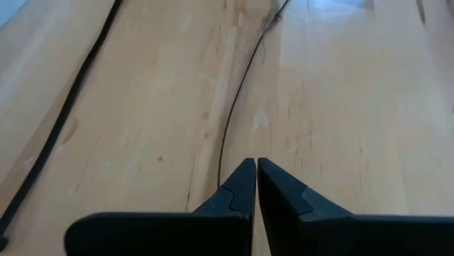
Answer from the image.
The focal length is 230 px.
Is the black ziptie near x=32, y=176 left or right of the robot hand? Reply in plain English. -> Measured against the claw, the black ziptie near x=32, y=176 lies left.
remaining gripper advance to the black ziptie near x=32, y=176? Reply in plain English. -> Looking down the gripper's axis, the fingertips are behind the black ziptie near x=32, y=176 by 0.019 m.
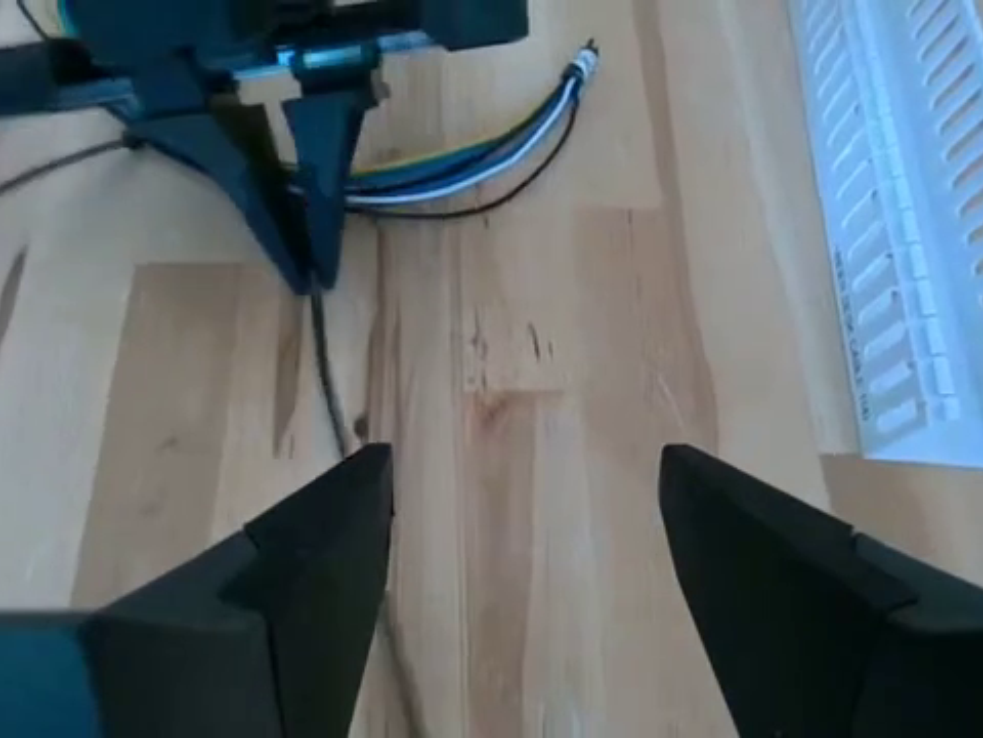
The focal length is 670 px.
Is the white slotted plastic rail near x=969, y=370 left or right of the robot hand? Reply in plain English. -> Measured against the claw, the white slotted plastic rail near x=969, y=370 lies right.
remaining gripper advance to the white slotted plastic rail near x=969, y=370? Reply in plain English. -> Looking down the gripper's axis, the fingertips are behind the white slotted plastic rail near x=969, y=370 by 0.117 m.
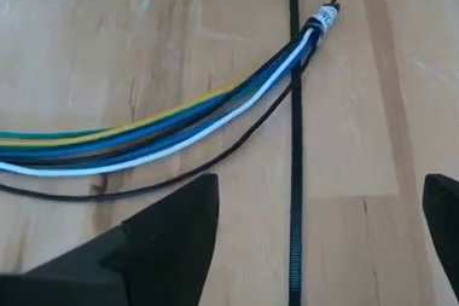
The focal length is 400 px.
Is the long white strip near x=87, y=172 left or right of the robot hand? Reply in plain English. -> Measured against the claw, the long white strip near x=87, y=172 lies left.
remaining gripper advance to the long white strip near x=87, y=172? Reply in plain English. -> Looking down the gripper's axis, the fingertips are behind the long white strip near x=87, y=172 by 0.055 m.
